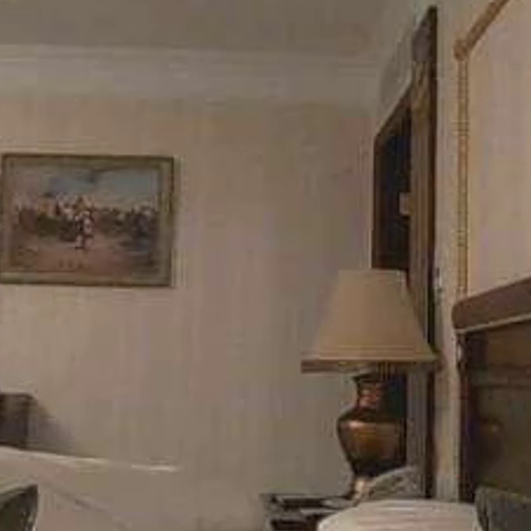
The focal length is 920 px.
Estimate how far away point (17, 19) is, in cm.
388.8
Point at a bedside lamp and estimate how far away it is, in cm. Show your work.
Position in the image: (370, 339)
Opposite edges: (336, 278), (401, 447)
Apparent size = sqrt((401 - 336)^2 + (447 - 278)^2) = 181 px
Real size ≈ 55.2 cm
Distance from the camera = focal length * real size / apparent size = 920 * 55.2 / 181 = 280.6 cm
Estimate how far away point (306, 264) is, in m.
4.126
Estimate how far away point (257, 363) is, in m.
4.082
